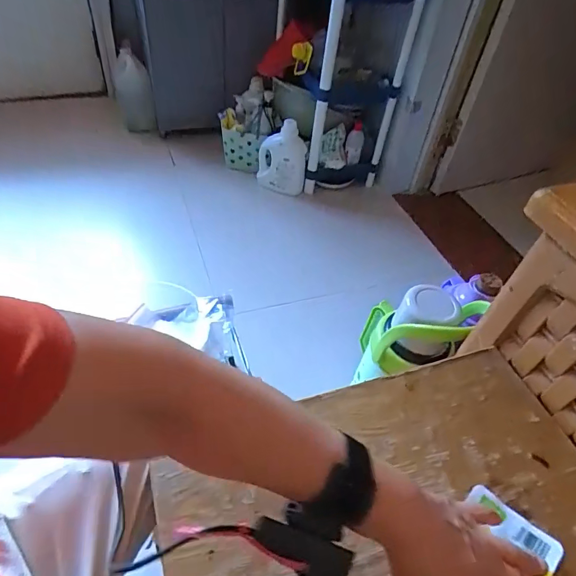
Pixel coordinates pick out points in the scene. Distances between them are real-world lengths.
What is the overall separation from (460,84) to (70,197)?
6.350 ft

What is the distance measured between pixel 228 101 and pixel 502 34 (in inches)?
39.56

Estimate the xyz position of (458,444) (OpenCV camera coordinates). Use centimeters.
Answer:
(18.2, 16.7, 44.6)

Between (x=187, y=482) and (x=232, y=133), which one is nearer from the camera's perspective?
(x=187, y=482)

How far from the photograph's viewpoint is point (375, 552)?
1.214ft

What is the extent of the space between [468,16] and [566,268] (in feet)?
3.895

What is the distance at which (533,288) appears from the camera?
48.0 centimetres

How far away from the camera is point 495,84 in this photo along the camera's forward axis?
145.8cm

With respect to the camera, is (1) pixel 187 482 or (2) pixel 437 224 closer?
(1) pixel 187 482

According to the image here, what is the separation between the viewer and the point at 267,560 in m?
0.357

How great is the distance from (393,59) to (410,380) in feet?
4.152

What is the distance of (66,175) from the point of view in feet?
7.087

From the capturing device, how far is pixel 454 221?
1.847m

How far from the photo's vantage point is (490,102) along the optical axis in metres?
1.526

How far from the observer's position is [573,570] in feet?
1.238

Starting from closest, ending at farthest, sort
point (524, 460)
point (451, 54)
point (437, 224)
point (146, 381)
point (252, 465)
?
point (146, 381), point (252, 465), point (524, 460), point (451, 54), point (437, 224)

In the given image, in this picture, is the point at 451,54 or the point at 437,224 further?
the point at 437,224

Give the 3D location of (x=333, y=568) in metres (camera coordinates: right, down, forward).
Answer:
(0.032, 0.195, 0.290)

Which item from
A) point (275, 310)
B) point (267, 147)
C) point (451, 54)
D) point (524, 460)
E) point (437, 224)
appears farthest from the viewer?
point (275, 310)

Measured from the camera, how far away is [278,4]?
1.358 m

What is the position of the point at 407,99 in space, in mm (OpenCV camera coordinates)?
(410, -648, 1444)

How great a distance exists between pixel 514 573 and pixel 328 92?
138.5 cm

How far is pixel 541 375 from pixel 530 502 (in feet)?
0.499
